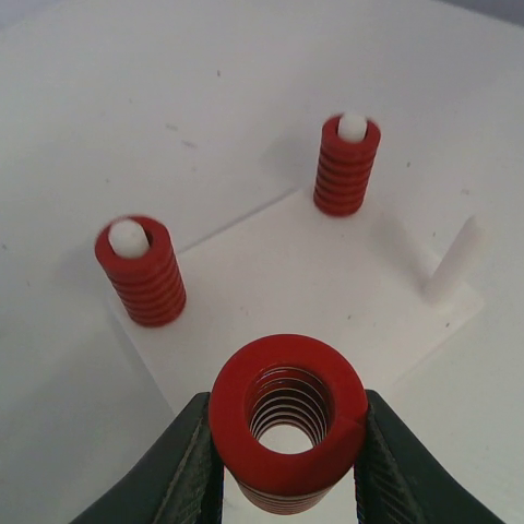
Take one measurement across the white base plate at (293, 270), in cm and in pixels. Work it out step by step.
True span ≈ 16.2 cm
Edge pixels: (163, 395), (414, 244)
Span in pixels = √((414 - 163)² + (395 - 244)²) = 293 px
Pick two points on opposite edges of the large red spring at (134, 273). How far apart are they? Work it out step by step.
True span ≈ 2.8 cm
Edge pixels: (111, 280), (176, 262)
Span in pixels = √((176 - 111)² + (280 - 262)²) = 67 px
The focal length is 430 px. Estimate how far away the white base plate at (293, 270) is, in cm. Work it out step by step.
Distance = focal length × true span / span in pixels = 430 × 16.2 / 293 = 23.8 cm
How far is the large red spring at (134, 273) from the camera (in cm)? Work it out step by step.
Distance = focal length × true span / span in pixels = 430 × 2.8 / 67 = 18.0 cm
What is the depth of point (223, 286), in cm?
22.8
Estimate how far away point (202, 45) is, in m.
0.36
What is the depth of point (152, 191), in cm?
27.1
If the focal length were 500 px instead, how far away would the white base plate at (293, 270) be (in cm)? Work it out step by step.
Distance = focal length × true span / span in pixels = 500 × 16.2 / 293 = 27.6 cm
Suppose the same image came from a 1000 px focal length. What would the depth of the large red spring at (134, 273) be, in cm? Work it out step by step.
Distance = focal length × true span / span in pixels = 1000 × 2.8 / 67 = 41.8 cm
